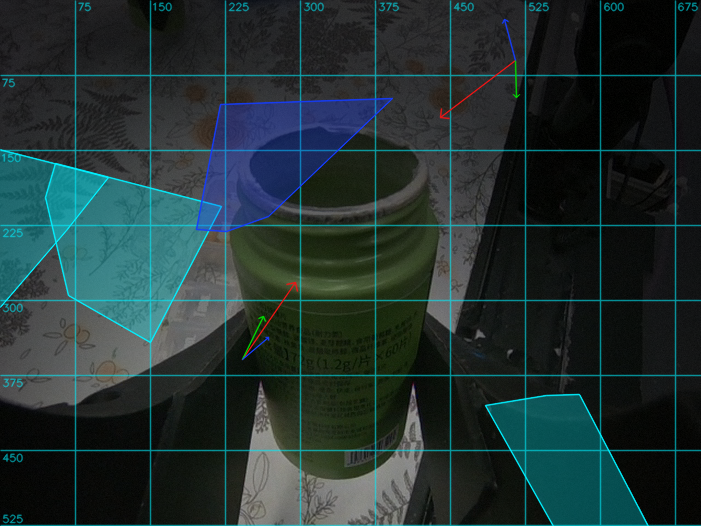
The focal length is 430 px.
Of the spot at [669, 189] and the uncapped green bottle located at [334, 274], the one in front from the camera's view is the uncapped green bottle located at [334, 274].
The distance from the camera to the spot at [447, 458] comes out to 95 mm.
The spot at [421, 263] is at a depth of 91 mm.
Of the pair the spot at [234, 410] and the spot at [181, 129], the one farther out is the spot at [181, 129].
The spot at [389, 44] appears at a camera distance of 456 mm.
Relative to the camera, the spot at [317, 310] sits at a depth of 88 mm.
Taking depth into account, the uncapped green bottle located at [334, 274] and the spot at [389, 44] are 444 mm apart.
